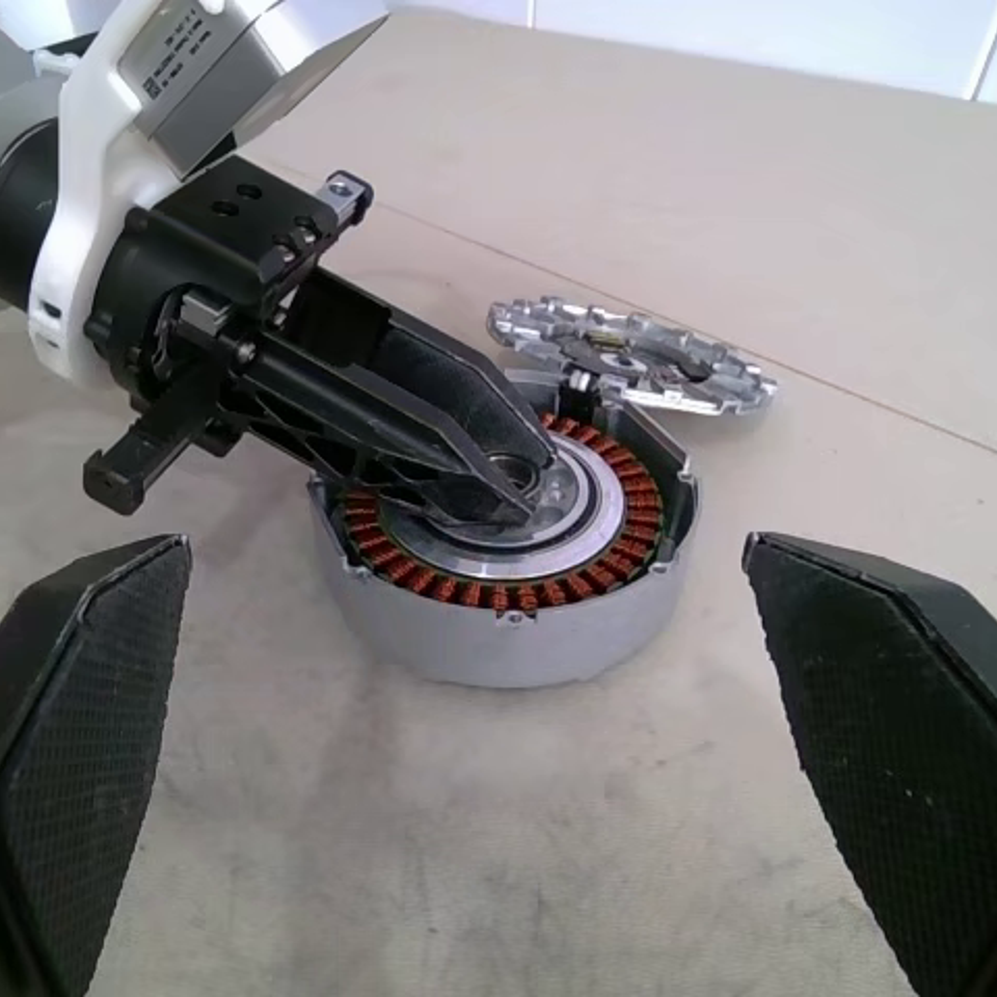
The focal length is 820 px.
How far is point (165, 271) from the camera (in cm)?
16.4
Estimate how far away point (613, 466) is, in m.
0.202
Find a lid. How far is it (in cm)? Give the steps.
Pixel: (651, 364)
Edges: (492, 334), (775, 388)
Span in pixels = √((775 − 492)² + (388 − 334)²) = 288 px
Physical span ≈ 9.2 cm
Distance from the camera = focal length × physical span / span in pixels = 820 × 9.2 / 288 = 26.2 cm
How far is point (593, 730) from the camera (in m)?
0.172
